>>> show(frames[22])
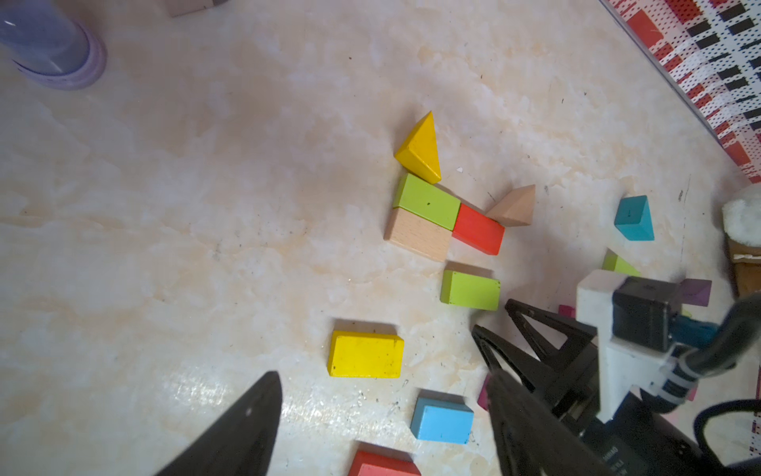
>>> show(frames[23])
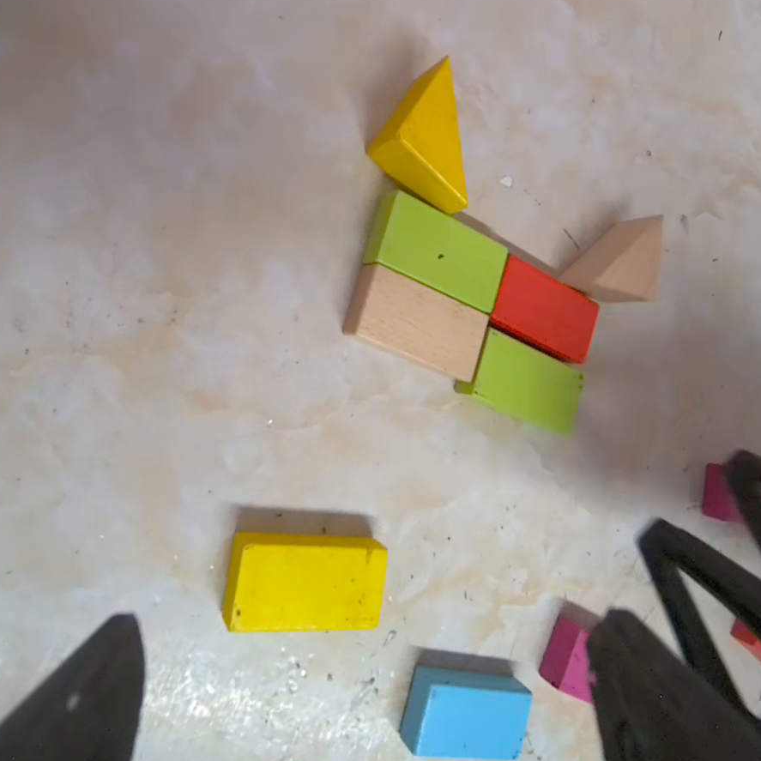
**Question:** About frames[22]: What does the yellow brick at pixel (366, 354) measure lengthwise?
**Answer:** 2.4 inches

